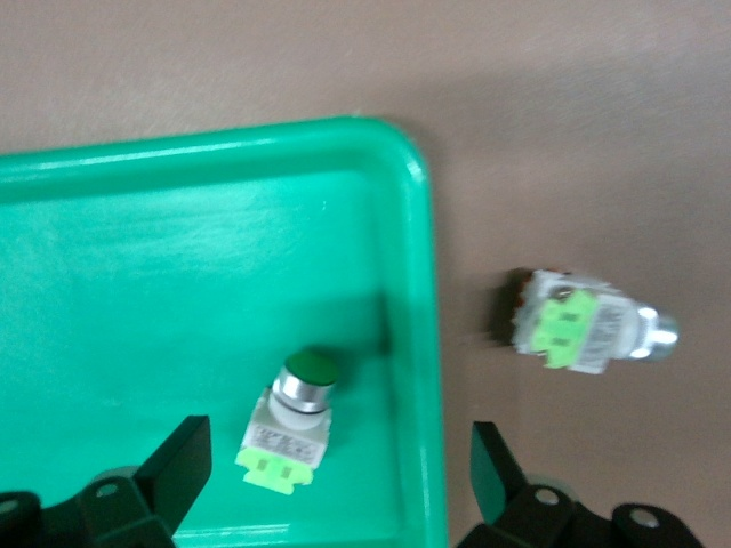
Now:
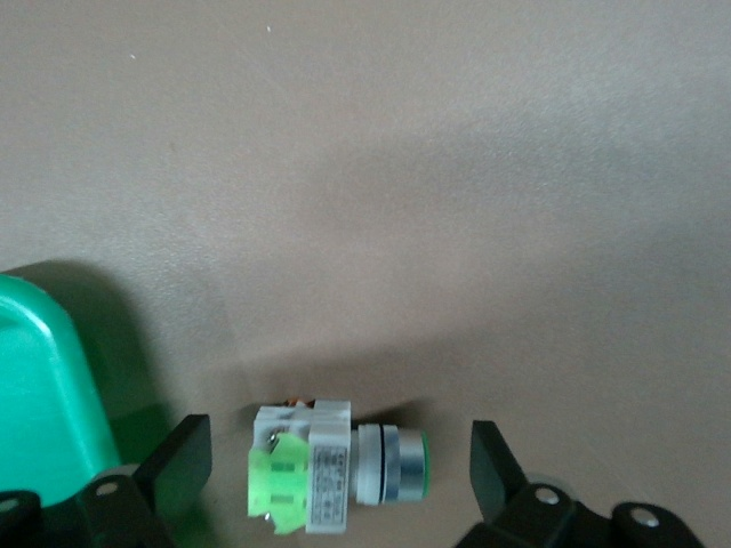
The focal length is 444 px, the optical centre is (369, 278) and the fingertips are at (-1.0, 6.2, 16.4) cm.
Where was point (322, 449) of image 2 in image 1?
[607, 307]
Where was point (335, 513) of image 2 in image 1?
[597, 358]
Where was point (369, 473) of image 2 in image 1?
[627, 334]
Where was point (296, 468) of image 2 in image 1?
[580, 319]
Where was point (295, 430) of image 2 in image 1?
[581, 290]
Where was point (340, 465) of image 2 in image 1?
[616, 321]
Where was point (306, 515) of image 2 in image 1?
[575, 356]
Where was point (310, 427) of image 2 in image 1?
[593, 289]
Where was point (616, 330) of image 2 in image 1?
out of view
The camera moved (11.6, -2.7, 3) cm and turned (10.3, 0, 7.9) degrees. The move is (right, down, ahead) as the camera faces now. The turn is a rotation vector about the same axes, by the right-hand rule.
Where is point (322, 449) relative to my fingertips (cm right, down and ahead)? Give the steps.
Match in image 1: (607, 307)
Lens distortion: small
Corrected for the turn = (607, 307) rotated by (-10.3, 0, -7.9) degrees = (619, 354)
Disparity in x = 619 - 322 = 297 px
Pixels from centre = 619 - 369 = 250 px
Depth = (focal length · move right - pixels from centre · move ahead) / disparity = (444 · 11.6 - 250 · 3) / 297 = (5150.4 - 750) / 297 = 4400.4 / 297 = 14.8 cm
Right of the camera = (x - centre x) · depth / focal length = (322 - 369) · 14.8 / 444 = -1.6 cm
Down from the camera = (y - centre y) · depth / focal length = (449 - 278) · 14.8 / 444 = 5.7 cm
Offset = (right, down, depth) - fingertips = (-1.6, 5.7, 14.8) - (-1.0, 6.2, 16.4) = (-0.6, -0.5, -1.6) cm
Between the fingers? yes
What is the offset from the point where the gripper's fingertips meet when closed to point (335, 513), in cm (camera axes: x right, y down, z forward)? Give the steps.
Match in image 1: (597, 358)
Lens distortion: small
Corrected for the turn = (597, 358) rotated by (-10.3, 0, -7.9) degrees = (622, 409)
Disparity in x = 622 - 335 = 287 px
Pixels from centre = 622 - 369 = 253 px
Depth = (focal length · move right - pixels from centre · move ahead) / disparity = (444 · 11.6 - 253 · 3) / 287 = (5150.4 - 759) / 287 = 4391.4 / 287 = 15.3 cm
Right of the camera = (x - centre x) · depth / focal length = (335 - 369) · 15.3 / 444 = -1.2 cm
Down from the camera = (y - centre y) · depth / focal length = (513 - 278) · 15.3 / 444 = 8.1 cm
Offset = (right, down, depth) - fingertips = (-1.2, 8.1, 15.3) - (-1.0, 6.2, 16.4) = (-0.2, 1.9, -1.1) cm
Between the fingers? no
